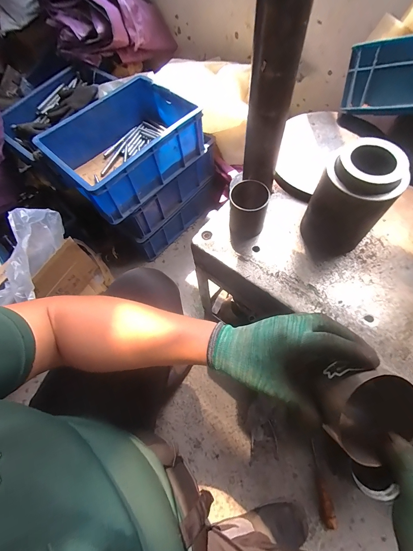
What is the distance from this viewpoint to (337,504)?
2.305 ft

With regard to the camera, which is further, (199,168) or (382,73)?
(199,168)

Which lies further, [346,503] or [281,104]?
[346,503]

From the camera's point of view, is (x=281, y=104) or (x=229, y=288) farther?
(x=229, y=288)

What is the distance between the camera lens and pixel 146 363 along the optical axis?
36.2cm

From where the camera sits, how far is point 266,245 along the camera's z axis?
51.8 cm

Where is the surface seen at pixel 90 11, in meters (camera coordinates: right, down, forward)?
(-0.358, -0.818, 0.815)

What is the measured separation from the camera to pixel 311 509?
2.204 feet

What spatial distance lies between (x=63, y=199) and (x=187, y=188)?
1.866ft

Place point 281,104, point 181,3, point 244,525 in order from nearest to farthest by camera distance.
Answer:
point 281,104 < point 244,525 < point 181,3

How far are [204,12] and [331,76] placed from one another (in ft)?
1.734

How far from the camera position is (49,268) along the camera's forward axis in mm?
679

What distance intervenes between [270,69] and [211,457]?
0.877 m

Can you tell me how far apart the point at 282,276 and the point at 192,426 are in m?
0.558

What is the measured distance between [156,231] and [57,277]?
351 millimetres

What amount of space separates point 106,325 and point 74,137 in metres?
0.718

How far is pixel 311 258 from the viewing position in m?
0.495

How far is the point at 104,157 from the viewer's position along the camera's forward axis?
2.819ft

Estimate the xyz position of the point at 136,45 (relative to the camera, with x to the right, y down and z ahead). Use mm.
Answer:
(-239, -785, 897)

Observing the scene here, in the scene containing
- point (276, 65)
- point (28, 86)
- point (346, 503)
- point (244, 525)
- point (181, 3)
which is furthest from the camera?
point (28, 86)

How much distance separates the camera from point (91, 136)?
2.737 ft

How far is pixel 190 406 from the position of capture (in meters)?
0.797

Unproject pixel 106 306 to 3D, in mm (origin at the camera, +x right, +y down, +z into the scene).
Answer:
(-143, 44, 375)
